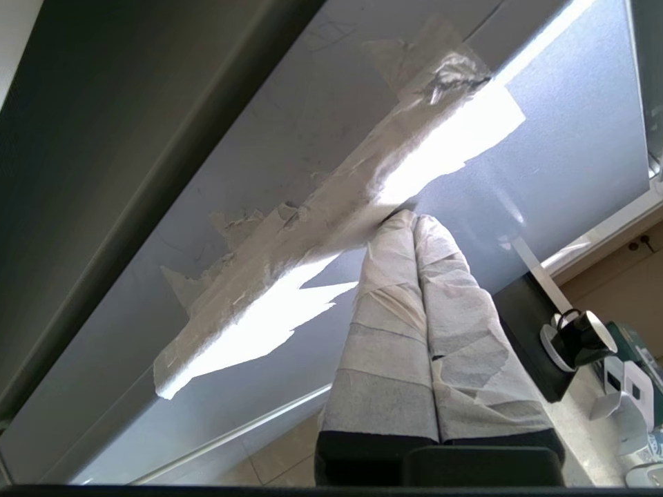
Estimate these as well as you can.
What distance is the spot at (x=650, y=477) from the camera at?
A) 0.691 m
B) 1.307 m
=> A
how far is the spot at (x=578, y=402) from the spot at (x=650, y=477) in real life
A) 0.324 m
B) 0.149 m
C) 0.702 m
=> B
Depth check: which is nearer the camera, the spot at (x=592, y=379) or the spot at (x=581, y=443)?
A) the spot at (x=581, y=443)
B) the spot at (x=592, y=379)
=> A
The spot at (x=578, y=402) — depth?
A) 1.582 m
B) 0.782 m
=> B
How far would I have to move to get from the spot at (x=640, y=376) to the spot at (x=581, y=443) in a straight line?
A) 0.310 m
B) 0.451 m
C) 0.213 m
=> A
Depth of the spot at (x=640, y=376) from the viewer?
A) 2.059 m
B) 1.347 m
C) 0.577 m
D) 0.882 m
=> D
